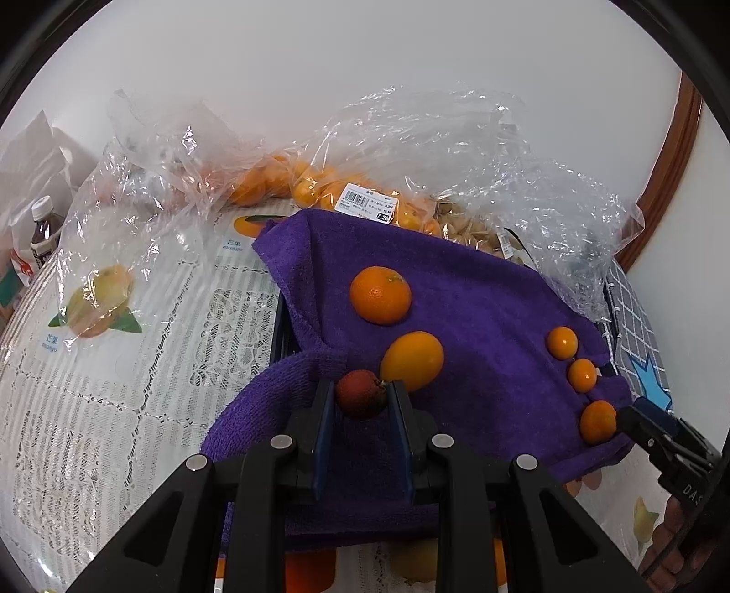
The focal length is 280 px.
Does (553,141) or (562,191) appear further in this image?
(553,141)

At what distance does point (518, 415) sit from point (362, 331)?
130mm

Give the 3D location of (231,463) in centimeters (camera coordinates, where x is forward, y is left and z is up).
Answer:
(7.0, 3.9, -4.5)

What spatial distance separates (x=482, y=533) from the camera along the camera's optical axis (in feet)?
0.142

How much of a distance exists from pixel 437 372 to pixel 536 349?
0.443 ft

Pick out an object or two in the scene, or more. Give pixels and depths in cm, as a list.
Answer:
- yellow-orange fruit (412, 361): 14.8 cm
- small dark red fruit (361, 393): 11.1 cm
- larger orange (380, 295): 17.6 cm

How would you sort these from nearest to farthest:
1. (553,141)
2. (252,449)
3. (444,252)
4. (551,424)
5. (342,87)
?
1. (252,449)
2. (551,424)
3. (444,252)
4. (342,87)
5. (553,141)

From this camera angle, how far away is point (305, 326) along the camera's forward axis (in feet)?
0.485

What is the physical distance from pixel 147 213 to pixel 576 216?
0.445 meters

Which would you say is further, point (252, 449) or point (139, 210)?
point (139, 210)

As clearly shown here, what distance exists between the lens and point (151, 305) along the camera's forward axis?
0.493 ft

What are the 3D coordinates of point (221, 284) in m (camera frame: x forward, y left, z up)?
(0.182, 0.099, 0.022)

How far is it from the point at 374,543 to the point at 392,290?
0.148 meters

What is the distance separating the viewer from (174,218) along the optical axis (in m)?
0.168

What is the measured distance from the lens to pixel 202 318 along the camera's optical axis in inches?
6.24

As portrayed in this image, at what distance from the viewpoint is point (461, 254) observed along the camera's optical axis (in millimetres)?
247

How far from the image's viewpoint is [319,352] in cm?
14.1

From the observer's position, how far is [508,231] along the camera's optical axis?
286 millimetres
